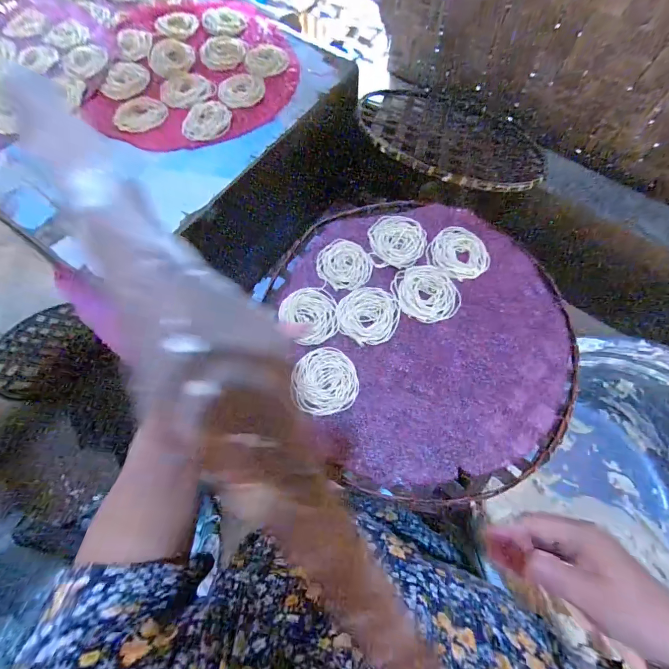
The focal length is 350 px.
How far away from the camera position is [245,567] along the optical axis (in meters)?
0.239

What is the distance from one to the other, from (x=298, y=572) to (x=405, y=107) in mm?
709

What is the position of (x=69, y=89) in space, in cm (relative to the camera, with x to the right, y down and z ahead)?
(-39.5, -36.5, 51.7)

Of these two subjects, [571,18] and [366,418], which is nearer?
[366,418]

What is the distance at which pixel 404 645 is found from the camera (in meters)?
0.218

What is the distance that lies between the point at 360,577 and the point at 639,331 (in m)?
0.695

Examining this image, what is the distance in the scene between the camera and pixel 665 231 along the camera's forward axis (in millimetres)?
617

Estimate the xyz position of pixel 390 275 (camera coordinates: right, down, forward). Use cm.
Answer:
(7.3, -7.7, 45.0)

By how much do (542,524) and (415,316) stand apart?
0.241 metres

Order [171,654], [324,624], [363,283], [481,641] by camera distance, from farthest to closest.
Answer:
[363,283] → [481,641] → [324,624] → [171,654]

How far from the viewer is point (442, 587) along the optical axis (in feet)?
0.907

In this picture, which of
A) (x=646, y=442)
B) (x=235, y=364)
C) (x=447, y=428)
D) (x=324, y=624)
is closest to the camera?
(x=235, y=364)

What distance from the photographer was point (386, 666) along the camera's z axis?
0.201 metres

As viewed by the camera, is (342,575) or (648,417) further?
(648,417)

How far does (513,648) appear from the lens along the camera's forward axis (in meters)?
0.242

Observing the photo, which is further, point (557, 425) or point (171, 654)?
point (557, 425)

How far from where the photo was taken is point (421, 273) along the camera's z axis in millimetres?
450

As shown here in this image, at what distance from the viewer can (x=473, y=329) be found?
42.7cm

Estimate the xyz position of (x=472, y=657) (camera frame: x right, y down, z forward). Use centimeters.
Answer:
(9.0, 21.0, 22.5)

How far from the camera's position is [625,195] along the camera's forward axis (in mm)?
629

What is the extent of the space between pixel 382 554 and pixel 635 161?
753 millimetres

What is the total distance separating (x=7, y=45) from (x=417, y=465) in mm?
885

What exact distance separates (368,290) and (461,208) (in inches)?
7.32
